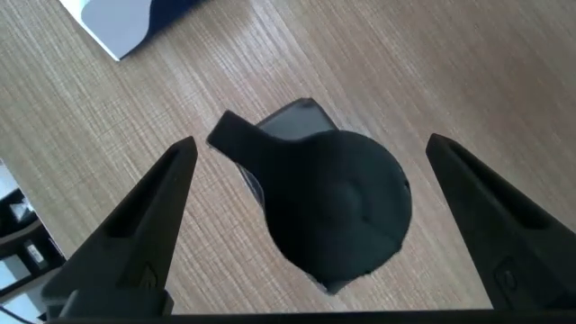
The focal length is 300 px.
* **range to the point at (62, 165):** 18.8 cm.
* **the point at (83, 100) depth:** 19.1 cm.
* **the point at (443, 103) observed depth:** 20.1 cm.
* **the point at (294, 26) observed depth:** 20.0 cm.
